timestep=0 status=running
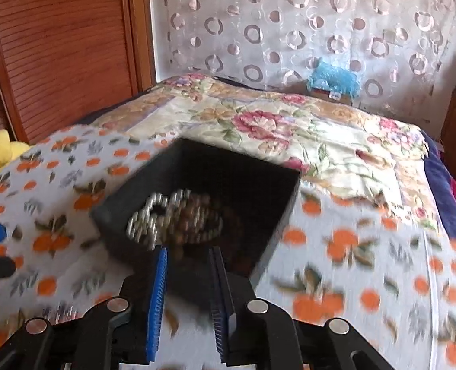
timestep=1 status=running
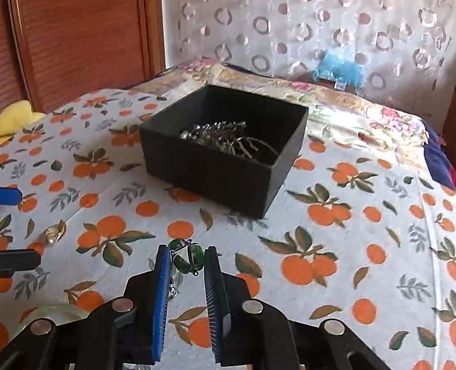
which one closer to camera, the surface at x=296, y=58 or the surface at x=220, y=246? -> The surface at x=220, y=246
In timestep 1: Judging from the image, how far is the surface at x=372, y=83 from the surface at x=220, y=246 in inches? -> 79.8 inches
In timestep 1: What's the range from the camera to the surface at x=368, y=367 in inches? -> 2.0 inches
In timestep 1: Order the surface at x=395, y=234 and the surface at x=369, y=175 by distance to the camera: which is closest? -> The surface at x=395, y=234
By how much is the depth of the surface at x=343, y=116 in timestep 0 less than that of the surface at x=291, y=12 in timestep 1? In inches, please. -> 19.3 inches
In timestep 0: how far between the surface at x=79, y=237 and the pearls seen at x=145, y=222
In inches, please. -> 2.9 inches
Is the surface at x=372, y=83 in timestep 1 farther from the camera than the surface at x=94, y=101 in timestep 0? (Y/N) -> Y
